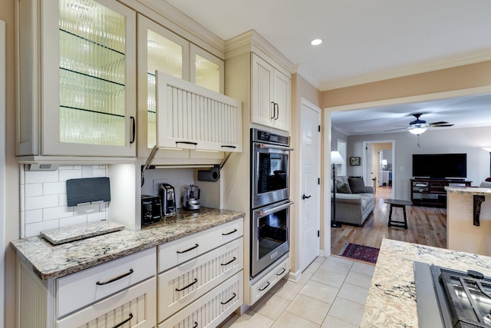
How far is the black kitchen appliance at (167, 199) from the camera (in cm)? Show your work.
Opposite edges: (165, 183), (169, 215)
True span ≈ 27.1 cm
Span in pixels = sqrt((169 - 165)^2 + (215 - 183)^2) = 32 px
Focal length ≈ 230 px
Depth = focal length * true span / span in pixels = 230 * 27.1 / 32 = 194.8 cm
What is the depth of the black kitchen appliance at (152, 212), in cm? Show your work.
Opposite edges: (146, 195), (146, 225)
True span ≈ 22.0 cm
Span in pixels = 225 - 195 = 30 px
Depth = focal length * true span / span in pixels = 230 * 22.0 / 30 = 168.7 cm
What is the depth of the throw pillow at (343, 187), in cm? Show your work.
Opposite edges: (336, 188), (350, 188)
True span ≈ 33.1 cm
Span in pixels = 350 - 336 = 14 px
Depth = focal length * true span / span in pixels = 230 * 33.1 / 14 = 543.8 cm
